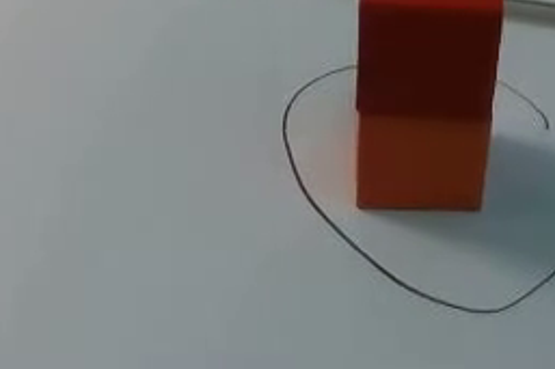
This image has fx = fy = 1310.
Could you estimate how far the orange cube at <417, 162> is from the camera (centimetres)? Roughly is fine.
49
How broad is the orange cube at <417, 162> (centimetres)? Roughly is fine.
5
